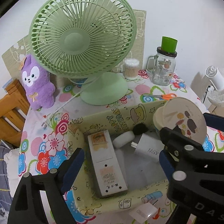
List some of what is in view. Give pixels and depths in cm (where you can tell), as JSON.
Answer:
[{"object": "flowered tablecloth", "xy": [50, 138], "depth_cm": 27.3}, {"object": "green fan", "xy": [83, 38], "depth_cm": 13.7}, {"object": "white oval case", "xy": [123, 138], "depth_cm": 19.7}, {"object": "white charger", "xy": [147, 146], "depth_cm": 19.8}, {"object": "round mirror", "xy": [185, 118]}, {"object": "purple plush", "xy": [36, 82], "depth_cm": 28.4}]

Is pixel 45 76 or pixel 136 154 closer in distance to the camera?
pixel 136 154

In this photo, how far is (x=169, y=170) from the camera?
0.215 feet

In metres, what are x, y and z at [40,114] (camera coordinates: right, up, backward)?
(-0.275, -0.005, -0.339)

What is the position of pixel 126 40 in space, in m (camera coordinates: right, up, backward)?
(0.024, 0.136, -0.166)

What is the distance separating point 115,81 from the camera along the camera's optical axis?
1.206 ft

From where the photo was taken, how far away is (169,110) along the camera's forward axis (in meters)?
0.112

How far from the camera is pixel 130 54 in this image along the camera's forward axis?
397mm

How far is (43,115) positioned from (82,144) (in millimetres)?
247

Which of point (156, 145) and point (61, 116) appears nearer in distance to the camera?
point (156, 145)

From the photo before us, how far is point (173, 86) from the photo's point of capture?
368 millimetres

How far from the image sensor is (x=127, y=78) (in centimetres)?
40.6

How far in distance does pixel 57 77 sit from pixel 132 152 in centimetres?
40.2

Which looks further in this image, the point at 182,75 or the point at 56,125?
the point at 182,75

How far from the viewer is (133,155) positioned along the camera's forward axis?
0.216 metres

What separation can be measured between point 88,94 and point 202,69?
2.567ft

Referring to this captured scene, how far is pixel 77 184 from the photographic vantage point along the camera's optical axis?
0.382 ft

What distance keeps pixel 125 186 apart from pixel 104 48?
0.234 m
